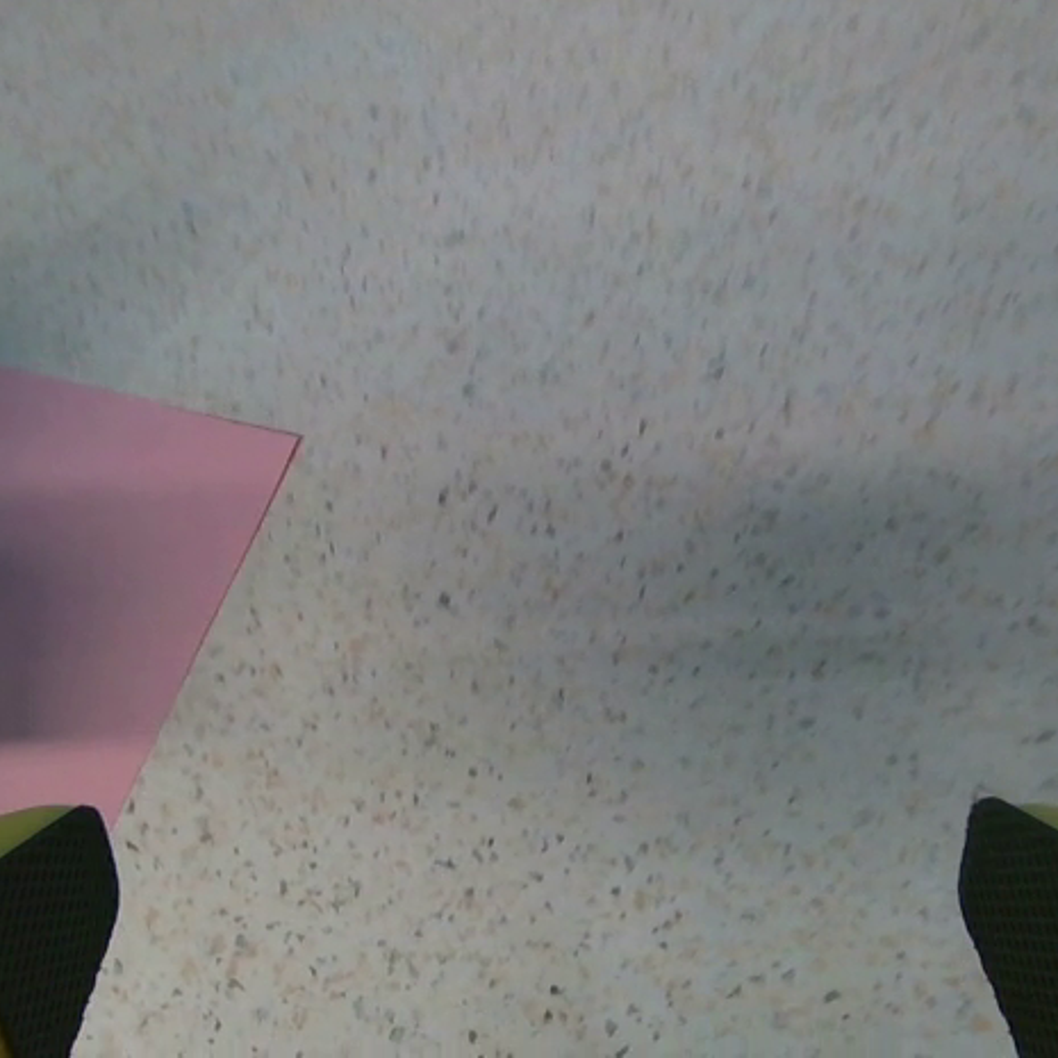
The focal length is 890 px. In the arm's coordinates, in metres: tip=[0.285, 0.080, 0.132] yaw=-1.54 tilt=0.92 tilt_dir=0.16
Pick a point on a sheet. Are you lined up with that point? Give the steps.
Sheet: pixel (23, 581)
Spot straight below the gripper: (635, 904)
Offset right in the image ~ -0.183 m
Offset up in the image ~ 0.094 m
Image right, in the arm's axes = (cos(yaw), sin(yaw)) = (cos(-1.54), sin(-1.54)) = (0.031, -1.000)
Image up, in the arm's axes = (-sin(yaw), cos(yaw)) = (1.000, 0.031)
Move = offset right * image right + offset up * image up = -0.183 * (0.031, -1.000) + 0.094 * (1.000, 0.031) = (0.088, 0.186) m
Target = tip + move = (0.285, 0.080) + (0.088, 0.186) = (0.373, 0.266) m
Distance to move = sqrt(0.088**2 + 0.186**2) = 0.206 m
Lined up (within 0.02 m)? 0.206 >= 0.02, so no
